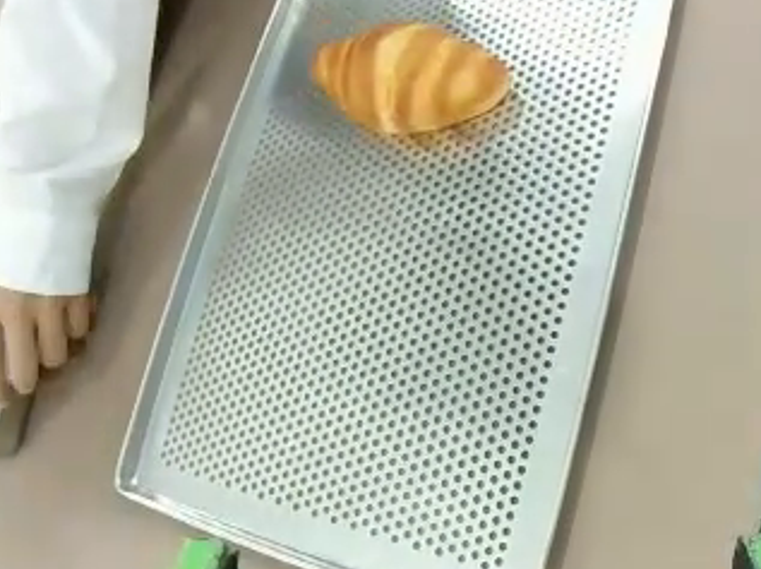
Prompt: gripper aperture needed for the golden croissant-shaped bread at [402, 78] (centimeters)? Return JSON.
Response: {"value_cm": 6.8}

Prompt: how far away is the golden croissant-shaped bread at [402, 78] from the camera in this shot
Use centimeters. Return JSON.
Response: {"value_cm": 50.2}

